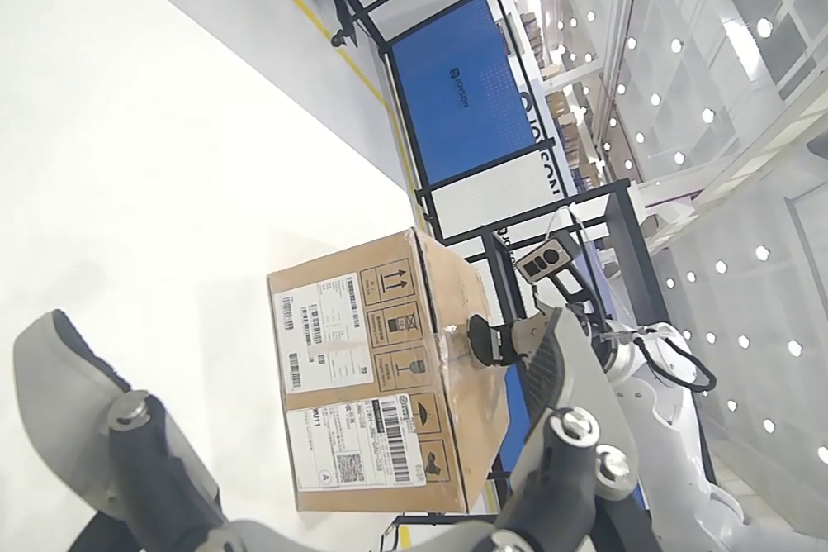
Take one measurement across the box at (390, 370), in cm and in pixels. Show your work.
True span ≈ 23.1 cm
Edges: (375, 241), (408, 511)
Apparent span = sqrt((408 - 375)^2 + (511 - 241)^2) = 272 px
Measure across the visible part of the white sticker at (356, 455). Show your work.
True span ≈ 7.5 cm
Edges: (348, 403), (362, 488)
Apparent span = sqrt((362 - 348)^2 + (488 - 403)^2) = 86 px
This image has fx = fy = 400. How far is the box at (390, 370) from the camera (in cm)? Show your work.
Depth = focal length * true span / apparent span = 400 * 23.1 / 272 = 34.0 cm
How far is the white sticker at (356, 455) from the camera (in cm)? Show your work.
Depth = focal length * true span / apparent span = 400 * 7.5 / 86 = 34.9 cm
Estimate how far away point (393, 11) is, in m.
3.346
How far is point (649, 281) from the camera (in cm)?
94.9
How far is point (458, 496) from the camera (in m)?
0.303
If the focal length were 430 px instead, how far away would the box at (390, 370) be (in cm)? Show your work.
Depth = focal length * true span / apparent span = 430 * 23.1 / 272 = 36.5 cm
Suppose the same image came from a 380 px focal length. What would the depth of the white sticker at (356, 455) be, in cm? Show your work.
Depth = focal length * true span / apparent span = 380 * 7.5 / 86 = 33.1 cm
